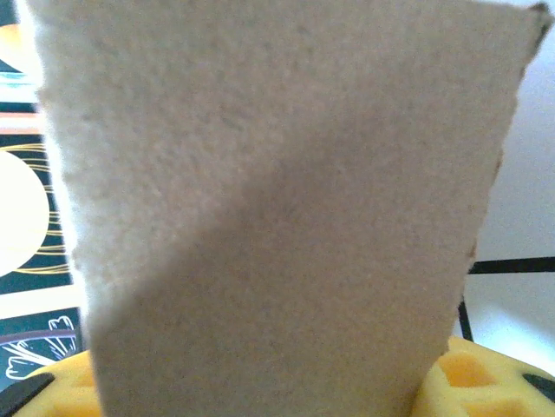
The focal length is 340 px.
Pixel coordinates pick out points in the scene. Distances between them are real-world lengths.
measured distance the spot at pixel [41, 159] to the spot at pixel [417, 388] = 0.807 m.
point-to-point distance the spot at pixel [68, 387]–the spot at pixel [110, 198] = 0.039 m.
the spot at pixel [41, 159] distance from lens = 0.680 m.
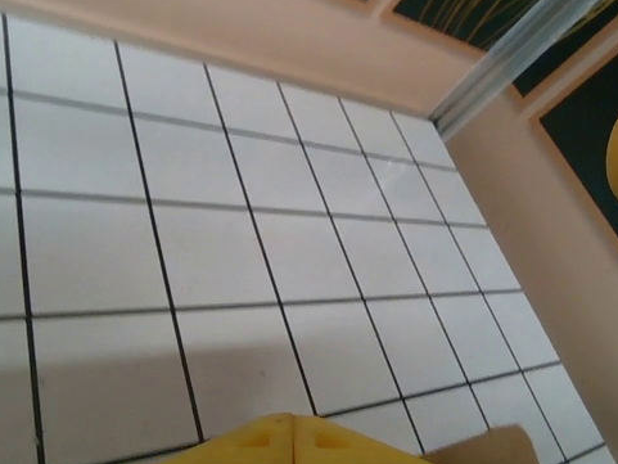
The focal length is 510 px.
measured distance the spot at pixel [48, 171] to the spot at pixel [18, 143] = 0.032 m.
point-to-point distance the spot at pixel [185, 363]–the spot at pixel [71, 433] = 0.090 m.
the spot at pixel [94, 125] distance from lens = 0.435 m.
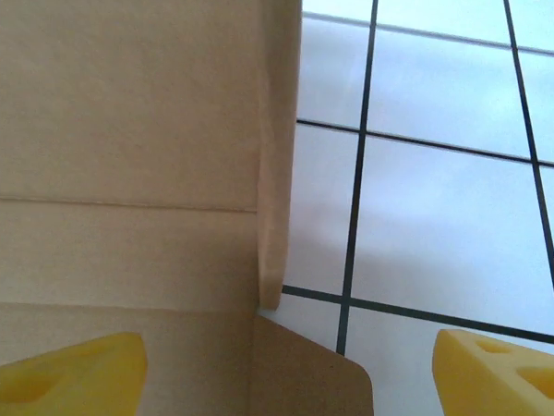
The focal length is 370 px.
measured distance the spot at pixel [482, 307] to the spot at pixel [213, 277] = 0.124 m.
point-to-point distance the spot at pixel [485, 407]–the spot at pixel [136, 245] = 0.152 m.
the spot at pixel [531, 305] distance from lens = 0.165 m.
